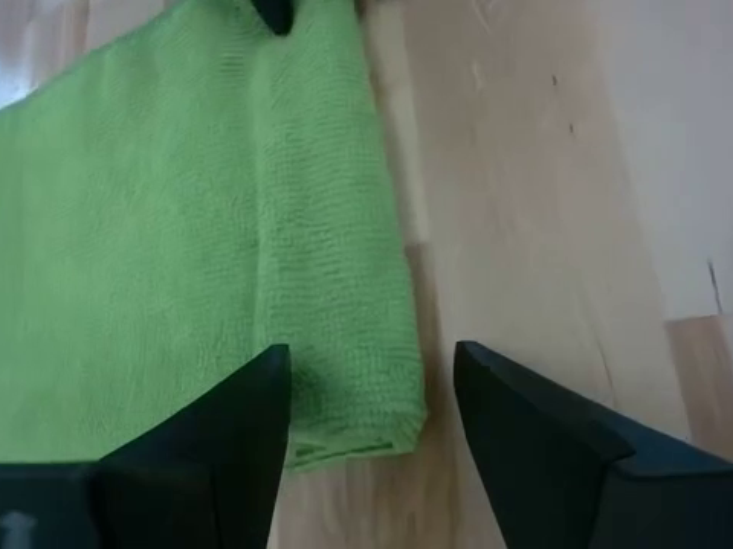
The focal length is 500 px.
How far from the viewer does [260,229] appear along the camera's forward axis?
0.139 metres

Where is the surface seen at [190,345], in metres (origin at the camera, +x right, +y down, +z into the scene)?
(-0.053, 0.021, 0.144)

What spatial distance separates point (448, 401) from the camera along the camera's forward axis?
4.69 inches

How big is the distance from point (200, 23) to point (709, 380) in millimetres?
176

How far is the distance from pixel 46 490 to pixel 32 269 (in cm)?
17.9

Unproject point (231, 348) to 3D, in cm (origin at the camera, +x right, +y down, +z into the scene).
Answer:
(-3.9, 2.1, 13.8)

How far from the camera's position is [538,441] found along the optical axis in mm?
74

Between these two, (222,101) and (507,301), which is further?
(222,101)

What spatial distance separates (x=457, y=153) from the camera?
0.133 m

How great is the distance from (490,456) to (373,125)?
0.298ft

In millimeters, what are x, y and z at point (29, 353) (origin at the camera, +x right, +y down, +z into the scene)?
(-122, 29, 168)

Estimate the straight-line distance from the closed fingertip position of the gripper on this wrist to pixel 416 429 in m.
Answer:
0.019

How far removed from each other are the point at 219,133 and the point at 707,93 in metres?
0.128

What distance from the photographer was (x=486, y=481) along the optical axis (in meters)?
0.092

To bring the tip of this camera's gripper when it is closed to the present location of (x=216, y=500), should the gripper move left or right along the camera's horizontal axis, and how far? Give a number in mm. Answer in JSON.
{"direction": "left", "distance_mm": 18}

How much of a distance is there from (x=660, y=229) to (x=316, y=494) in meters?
0.102

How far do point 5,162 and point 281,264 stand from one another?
0.152 metres

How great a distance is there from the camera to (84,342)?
161 mm

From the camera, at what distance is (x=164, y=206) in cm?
15.8

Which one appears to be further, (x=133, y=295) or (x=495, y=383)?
(x=133, y=295)

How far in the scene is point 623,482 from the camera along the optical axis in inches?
2.24

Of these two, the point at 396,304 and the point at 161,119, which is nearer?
the point at 396,304

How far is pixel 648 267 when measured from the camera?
111 mm

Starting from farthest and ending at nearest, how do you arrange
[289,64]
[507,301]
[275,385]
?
[289,64]
[507,301]
[275,385]

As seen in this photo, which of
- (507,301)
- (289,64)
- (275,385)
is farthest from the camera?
(289,64)

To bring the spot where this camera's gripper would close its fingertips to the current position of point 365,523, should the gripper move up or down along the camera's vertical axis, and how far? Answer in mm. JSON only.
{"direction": "down", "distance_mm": 41}

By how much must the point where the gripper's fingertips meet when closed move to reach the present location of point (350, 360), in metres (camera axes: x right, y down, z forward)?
(-0.004, 0.000, 0.008)
